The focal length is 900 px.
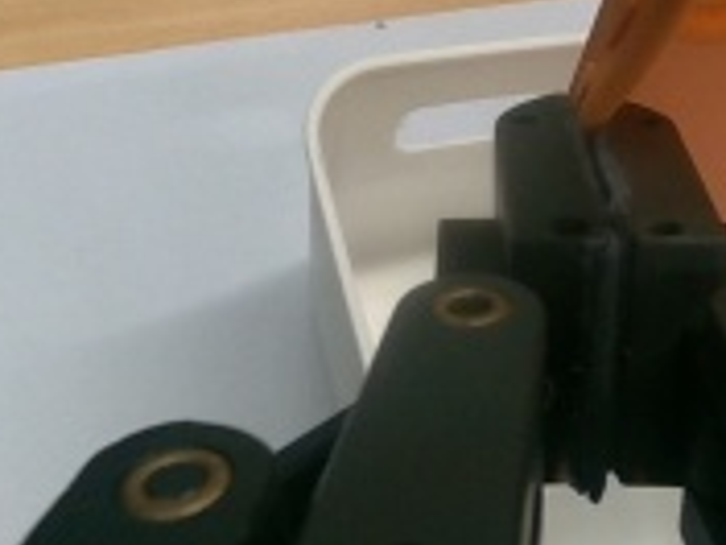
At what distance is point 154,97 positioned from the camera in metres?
0.304

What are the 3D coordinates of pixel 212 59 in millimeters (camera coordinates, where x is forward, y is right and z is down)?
(312, -49, -72)

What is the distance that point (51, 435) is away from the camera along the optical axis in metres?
0.263

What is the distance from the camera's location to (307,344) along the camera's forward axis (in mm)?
278

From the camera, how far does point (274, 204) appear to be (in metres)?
0.294

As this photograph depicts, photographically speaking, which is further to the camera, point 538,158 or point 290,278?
point 290,278

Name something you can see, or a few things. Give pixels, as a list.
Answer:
- white bin (406, 125)

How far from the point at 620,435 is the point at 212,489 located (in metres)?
0.044

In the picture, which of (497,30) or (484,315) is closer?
(484,315)

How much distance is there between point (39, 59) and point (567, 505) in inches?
9.17

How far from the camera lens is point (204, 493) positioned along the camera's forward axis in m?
0.066

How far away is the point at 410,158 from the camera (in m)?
0.251

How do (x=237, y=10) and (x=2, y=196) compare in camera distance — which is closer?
(x=2, y=196)

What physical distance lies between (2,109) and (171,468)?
25.6cm

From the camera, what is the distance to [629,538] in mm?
263

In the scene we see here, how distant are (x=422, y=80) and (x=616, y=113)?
108mm

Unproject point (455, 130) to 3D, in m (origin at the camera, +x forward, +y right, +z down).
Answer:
(0.304, 0.032, -0.049)

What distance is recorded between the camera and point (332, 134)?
219 millimetres
